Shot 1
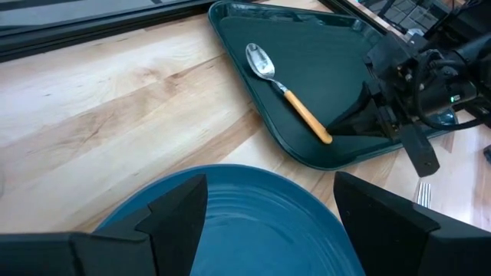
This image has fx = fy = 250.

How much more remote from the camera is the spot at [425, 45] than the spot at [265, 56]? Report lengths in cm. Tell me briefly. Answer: Roughly 21.7 cm farther from the camera.
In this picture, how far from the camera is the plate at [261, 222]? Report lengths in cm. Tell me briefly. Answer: Estimated at 25.3 cm.
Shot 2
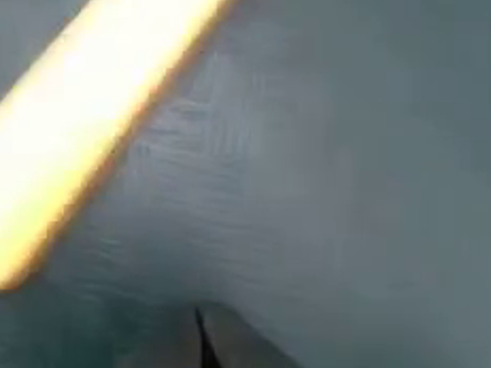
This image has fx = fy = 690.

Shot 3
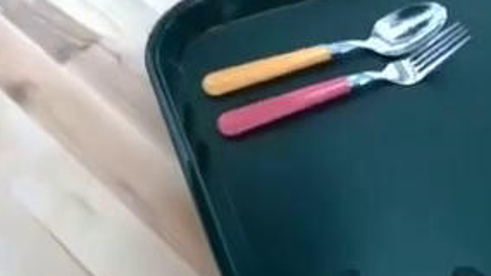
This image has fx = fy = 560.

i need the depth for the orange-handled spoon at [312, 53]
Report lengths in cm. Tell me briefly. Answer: Depth: 44.1 cm.
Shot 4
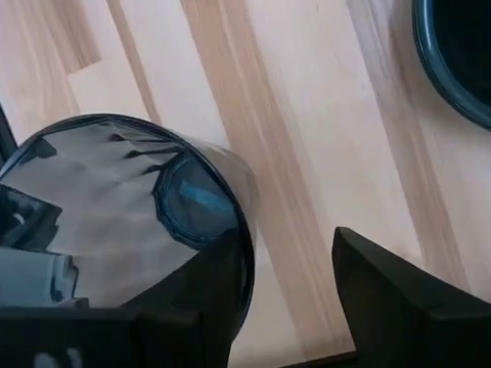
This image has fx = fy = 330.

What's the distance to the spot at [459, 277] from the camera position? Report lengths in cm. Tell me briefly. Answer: About 20.0 cm from the camera.
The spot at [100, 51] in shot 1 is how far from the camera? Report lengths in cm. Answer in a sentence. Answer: The depth is 31.7 cm.
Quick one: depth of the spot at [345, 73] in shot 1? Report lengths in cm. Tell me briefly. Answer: 49.4 cm, roughly.
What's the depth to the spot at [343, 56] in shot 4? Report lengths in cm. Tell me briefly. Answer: Somewhere near 19.0 cm.
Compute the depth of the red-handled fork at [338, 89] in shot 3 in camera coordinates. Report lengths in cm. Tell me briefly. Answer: About 42.2 cm.
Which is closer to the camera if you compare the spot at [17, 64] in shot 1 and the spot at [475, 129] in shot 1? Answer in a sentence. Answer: The spot at [17, 64] in shot 1 is in front.
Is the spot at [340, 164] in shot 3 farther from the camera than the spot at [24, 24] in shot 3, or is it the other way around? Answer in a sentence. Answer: It would be the spot at [24, 24] in shot 3.
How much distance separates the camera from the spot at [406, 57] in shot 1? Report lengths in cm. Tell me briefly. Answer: 24.3 cm or so.
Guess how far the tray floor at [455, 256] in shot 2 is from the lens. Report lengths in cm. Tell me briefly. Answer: 12.5 cm or so.
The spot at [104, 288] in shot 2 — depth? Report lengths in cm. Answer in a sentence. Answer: The spot at [104, 288] in shot 2 sits about 11.1 cm away.
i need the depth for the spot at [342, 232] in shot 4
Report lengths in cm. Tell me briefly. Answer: About 10.2 cm.
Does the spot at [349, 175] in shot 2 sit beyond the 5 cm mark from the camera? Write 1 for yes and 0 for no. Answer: 1
